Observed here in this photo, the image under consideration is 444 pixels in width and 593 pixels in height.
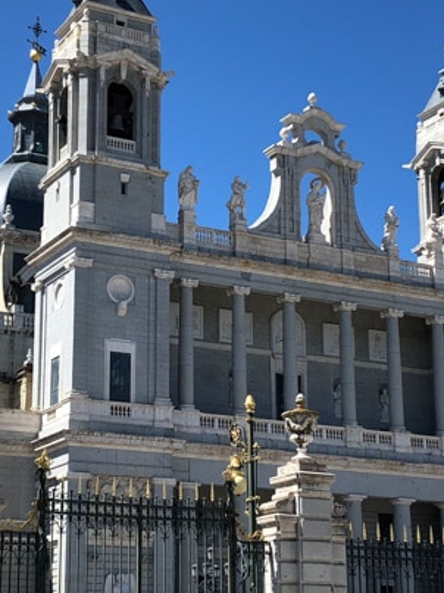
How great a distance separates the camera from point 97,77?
2093 inches

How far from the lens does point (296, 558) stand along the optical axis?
72.3 feet

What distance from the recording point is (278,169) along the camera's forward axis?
5725cm

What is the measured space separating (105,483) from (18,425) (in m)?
4.68

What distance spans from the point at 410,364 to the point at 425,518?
7.34 m

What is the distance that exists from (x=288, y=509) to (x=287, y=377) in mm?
32802

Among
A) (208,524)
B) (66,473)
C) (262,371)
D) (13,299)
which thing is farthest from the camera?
(13,299)

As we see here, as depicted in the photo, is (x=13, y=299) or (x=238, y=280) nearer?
(x=238, y=280)

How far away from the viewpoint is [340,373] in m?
58.7

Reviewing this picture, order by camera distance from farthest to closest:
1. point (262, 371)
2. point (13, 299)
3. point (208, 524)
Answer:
point (13, 299), point (262, 371), point (208, 524)

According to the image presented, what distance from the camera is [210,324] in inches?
2252

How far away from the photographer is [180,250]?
53.0m

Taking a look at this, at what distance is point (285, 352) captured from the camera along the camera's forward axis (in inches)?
2193

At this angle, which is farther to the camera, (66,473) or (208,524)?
(66,473)

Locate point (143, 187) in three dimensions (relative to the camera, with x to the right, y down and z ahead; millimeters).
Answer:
(-3127, -4324, 52699)

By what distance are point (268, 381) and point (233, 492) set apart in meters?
35.3

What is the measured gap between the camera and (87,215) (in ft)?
167

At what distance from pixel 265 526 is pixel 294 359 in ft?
109

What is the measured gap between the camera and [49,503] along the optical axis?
70.4 ft

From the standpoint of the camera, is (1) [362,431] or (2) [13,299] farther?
(2) [13,299]

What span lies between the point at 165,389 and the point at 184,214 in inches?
298

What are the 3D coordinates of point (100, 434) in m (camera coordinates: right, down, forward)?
(-4.45, 5.07, 48.58)

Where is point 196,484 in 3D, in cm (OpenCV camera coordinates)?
(-99, 720, 5074)
